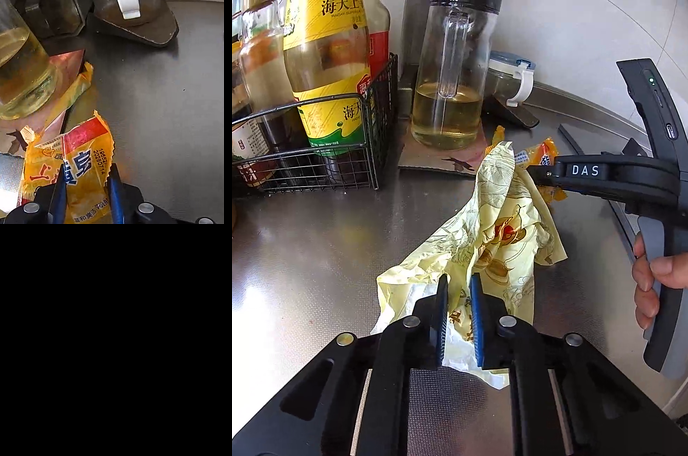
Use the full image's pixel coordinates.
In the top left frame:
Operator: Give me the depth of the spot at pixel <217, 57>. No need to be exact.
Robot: 183 mm
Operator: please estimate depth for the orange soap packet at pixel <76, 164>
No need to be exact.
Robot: 101 mm
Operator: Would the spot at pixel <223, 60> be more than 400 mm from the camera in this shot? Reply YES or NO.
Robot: NO
